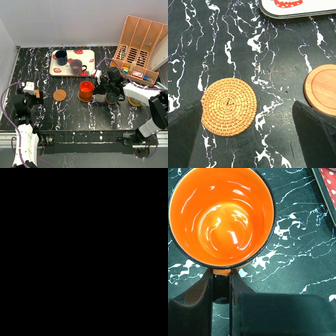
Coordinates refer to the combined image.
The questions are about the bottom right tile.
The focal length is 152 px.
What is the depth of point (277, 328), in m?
0.030
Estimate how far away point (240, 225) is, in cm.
14.8
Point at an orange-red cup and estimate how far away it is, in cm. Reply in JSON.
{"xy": [221, 217], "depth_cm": 14.9}
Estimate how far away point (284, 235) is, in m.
0.221
